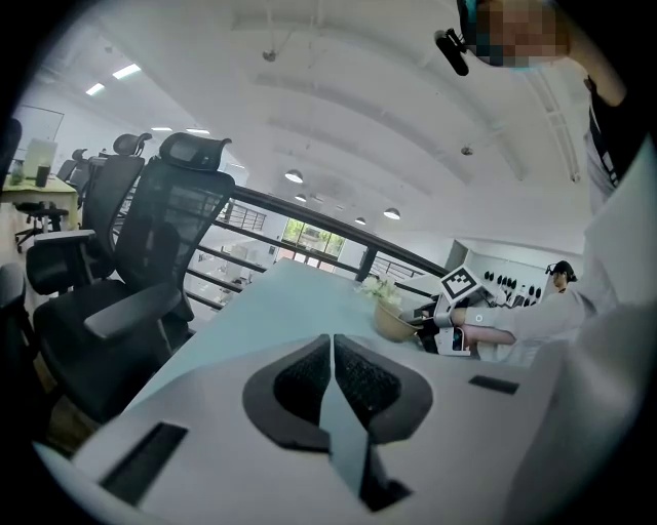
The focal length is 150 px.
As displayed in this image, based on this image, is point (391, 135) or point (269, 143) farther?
point (269, 143)

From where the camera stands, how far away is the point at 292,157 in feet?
15.186

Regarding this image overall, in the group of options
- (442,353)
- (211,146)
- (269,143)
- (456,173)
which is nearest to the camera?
(442,353)

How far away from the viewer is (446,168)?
2.923m

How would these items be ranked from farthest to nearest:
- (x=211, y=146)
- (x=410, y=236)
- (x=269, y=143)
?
(x=410, y=236) > (x=269, y=143) > (x=211, y=146)

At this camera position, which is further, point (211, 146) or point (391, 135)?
point (391, 135)

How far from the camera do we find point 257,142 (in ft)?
11.875

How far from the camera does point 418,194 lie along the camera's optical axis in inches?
172.97

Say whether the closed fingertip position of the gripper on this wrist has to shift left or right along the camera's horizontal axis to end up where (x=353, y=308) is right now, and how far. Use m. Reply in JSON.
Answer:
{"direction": "right", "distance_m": 0.060}

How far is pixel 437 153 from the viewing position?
8.674 ft

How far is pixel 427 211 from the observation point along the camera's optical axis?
425.9 cm

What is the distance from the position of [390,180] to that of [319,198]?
3057 mm

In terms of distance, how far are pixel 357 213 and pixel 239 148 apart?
5.255m

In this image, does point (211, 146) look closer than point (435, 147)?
Yes

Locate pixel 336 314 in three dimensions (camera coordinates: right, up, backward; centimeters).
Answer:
(1.7, -12.3, -33.5)

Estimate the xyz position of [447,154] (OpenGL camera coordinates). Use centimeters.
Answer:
(262.5, 234.3, -252.5)

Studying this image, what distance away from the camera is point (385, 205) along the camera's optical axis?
5753 mm

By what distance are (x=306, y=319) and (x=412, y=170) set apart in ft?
15.634

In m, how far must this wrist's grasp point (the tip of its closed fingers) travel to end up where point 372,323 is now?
0.277

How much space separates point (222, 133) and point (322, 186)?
404.9cm

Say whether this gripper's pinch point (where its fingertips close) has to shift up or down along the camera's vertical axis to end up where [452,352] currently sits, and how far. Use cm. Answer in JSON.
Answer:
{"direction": "down", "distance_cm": 9.4}

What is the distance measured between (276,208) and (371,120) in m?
3.460

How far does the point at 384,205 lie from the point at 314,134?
3.689m

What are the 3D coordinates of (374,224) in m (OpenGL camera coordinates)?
(2.129, 1.670, -6.954)

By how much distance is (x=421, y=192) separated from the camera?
4.223 meters

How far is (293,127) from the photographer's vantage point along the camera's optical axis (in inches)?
132.55

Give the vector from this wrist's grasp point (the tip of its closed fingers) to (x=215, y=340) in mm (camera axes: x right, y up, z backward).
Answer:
(-137, -40, -31)
